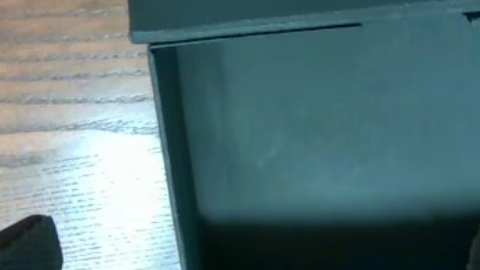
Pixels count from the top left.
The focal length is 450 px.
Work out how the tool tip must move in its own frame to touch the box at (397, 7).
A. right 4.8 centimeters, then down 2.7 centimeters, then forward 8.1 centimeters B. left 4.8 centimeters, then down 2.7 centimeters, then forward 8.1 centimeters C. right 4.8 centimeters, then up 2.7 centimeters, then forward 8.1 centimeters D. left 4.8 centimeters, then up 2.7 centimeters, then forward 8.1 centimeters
C. right 4.8 centimeters, then up 2.7 centimeters, then forward 8.1 centimeters
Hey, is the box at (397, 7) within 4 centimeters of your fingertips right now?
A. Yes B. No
B. No
